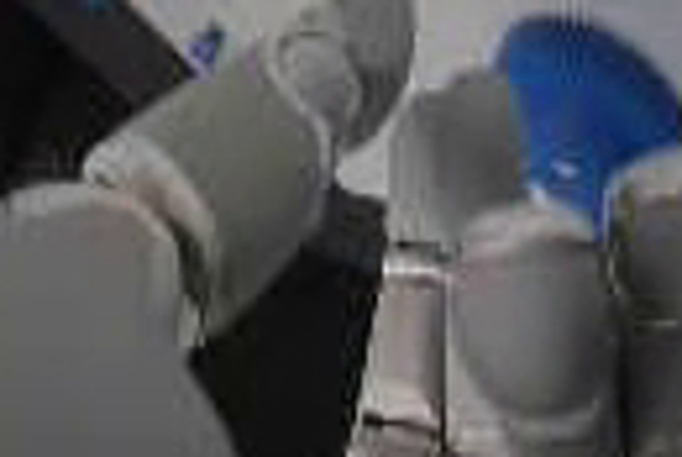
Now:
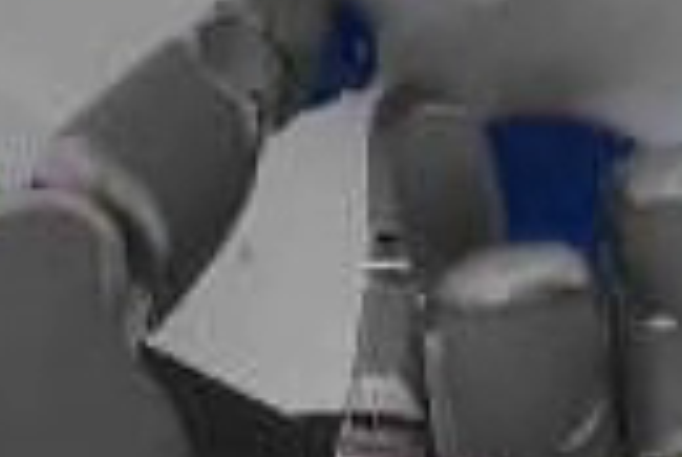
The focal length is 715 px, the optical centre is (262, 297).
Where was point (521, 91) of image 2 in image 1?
[595, 0]
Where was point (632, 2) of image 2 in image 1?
out of view
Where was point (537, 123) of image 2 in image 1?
[599, 37]
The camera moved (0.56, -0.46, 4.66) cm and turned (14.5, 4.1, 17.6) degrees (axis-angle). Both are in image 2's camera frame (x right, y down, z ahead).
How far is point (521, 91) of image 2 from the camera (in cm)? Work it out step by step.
Same point in image 1: (595, 0)
Lens distortion: too large to triangulate
Depth by eye ≈ 12.7 cm
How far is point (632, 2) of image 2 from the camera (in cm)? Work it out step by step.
Same point in image 1: out of view, so can't triangulate
Depth by eye ≈ 10.2 cm
